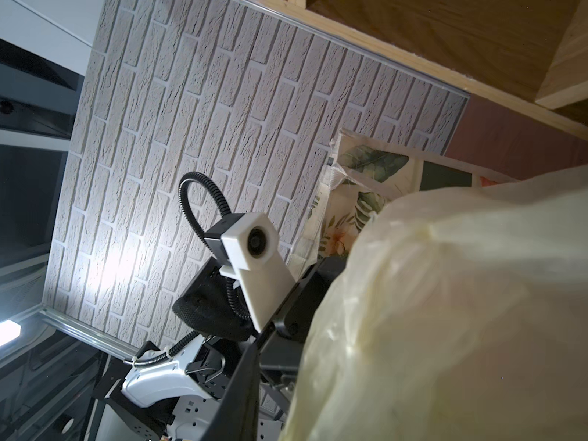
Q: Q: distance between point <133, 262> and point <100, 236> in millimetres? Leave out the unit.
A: 123
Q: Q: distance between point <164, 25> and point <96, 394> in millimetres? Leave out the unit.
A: 790
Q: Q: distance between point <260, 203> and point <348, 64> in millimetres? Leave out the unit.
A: 412
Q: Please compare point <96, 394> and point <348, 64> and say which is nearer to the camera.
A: point <96, 394>
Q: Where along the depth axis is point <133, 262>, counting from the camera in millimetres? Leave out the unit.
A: 731
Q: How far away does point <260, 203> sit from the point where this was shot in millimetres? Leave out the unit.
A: 693
